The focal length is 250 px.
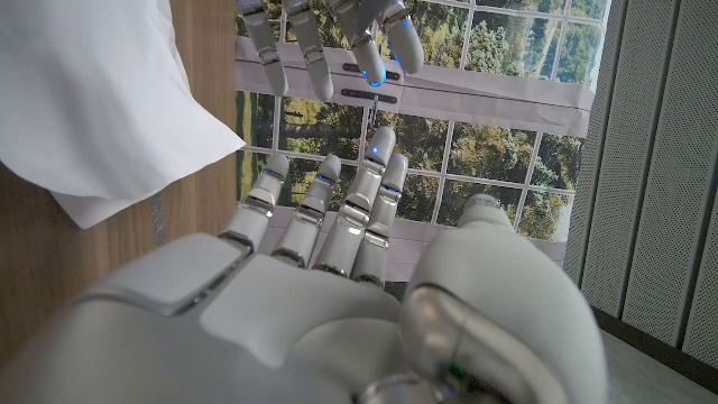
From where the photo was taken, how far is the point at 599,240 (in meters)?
1.214

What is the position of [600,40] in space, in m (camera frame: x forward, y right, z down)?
(0.530, 0.502, -0.332)

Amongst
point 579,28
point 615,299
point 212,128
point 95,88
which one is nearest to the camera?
point 95,88

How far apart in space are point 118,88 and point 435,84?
527mm

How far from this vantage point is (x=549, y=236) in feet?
2.023

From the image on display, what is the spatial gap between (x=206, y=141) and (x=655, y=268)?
5.134ft

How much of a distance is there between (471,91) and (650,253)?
113.0cm

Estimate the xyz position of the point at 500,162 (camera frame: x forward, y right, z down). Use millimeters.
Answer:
(581, 319, -104)

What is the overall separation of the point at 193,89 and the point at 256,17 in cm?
30.3

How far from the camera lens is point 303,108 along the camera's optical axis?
563mm

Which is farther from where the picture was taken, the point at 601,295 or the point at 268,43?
the point at 601,295

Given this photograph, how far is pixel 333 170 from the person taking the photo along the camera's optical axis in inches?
6.39

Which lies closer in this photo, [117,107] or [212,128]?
[117,107]

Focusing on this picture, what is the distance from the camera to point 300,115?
56.5 centimetres

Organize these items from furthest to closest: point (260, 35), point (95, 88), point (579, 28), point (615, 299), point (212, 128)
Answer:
point (615, 299)
point (579, 28)
point (212, 128)
point (95, 88)
point (260, 35)

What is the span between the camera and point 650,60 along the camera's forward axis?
3.453 feet

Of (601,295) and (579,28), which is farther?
(601,295)

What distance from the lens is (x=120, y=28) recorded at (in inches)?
9.47

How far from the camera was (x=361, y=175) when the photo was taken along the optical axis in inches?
5.36

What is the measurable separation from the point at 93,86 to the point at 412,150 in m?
0.504

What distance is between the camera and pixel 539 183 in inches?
23.12

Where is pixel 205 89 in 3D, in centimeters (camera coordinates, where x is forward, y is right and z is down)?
(42.9, -27.1, -19.2)

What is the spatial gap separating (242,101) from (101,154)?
0.415 meters
